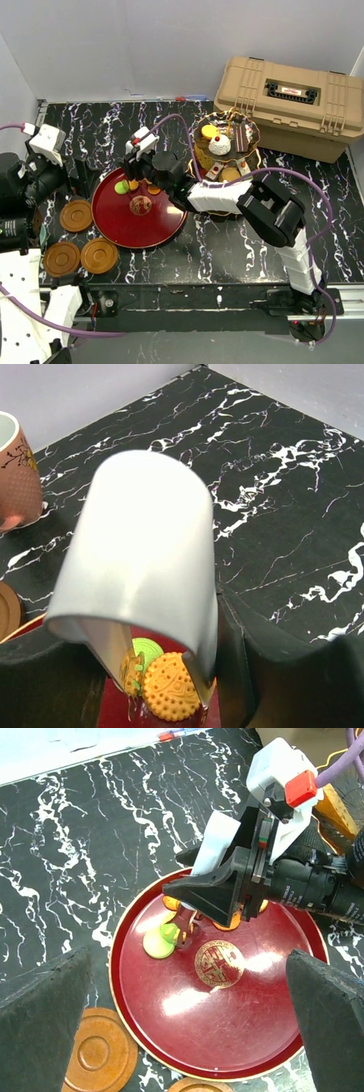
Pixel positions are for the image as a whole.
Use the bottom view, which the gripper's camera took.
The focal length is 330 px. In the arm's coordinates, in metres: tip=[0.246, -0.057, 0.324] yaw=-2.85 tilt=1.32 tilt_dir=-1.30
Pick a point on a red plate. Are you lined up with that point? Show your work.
Red plate: at (241, 1031)
Going straight down, the gripper lands at: (171, 1027)
Error right in the image ~ 0.093 m
Error up in the image ~ -0.005 m
Image right, in the arm's axes = (cos(yaw), sin(yaw)) = (cos(-2.85), sin(-2.85)) = (-0.958, -0.287)
Image up, in the arm's axes = (-sin(yaw), cos(yaw)) = (0.287, -0.958)
Move = error right * image right + error up * image up = 0.093 * (-0.958, -0.287) + (-0.005) * (0.287, -0.958) = (-0.091, -0.022) m
Goal = tip + move = (0.246, -0.057) + (-0.091, -0.022) = (0.155, -0.079) m
Length of the move = sqrt((-0.091)**2 + (-0.022)**2) = 0.094 m
Lined up (within 0.02 m)? 0.094 >= 0.02, so no
